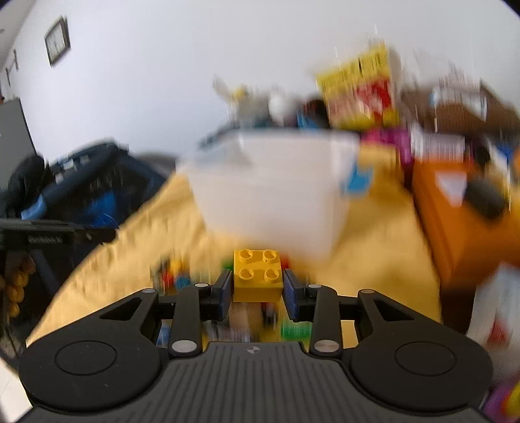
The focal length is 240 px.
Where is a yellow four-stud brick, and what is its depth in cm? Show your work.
Pixel: (257, 274)
Edge pixels: (258, 249), (258, 302)
Span in the image = 302 − 249 = 53 px
True span ≈ 3.1 cm
Depth = focal length × true span / span in the image = 240 × 3.1 / 53 = 14.0 cm
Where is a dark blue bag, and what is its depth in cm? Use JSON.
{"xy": [84, 182], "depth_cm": 56.7}
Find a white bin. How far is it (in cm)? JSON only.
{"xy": [272, 188], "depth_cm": 30.2}
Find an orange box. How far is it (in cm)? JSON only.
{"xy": [461, 208], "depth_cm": 24.5}
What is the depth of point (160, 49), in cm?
73.8
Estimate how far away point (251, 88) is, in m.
0.766
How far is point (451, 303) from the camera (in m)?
0.231
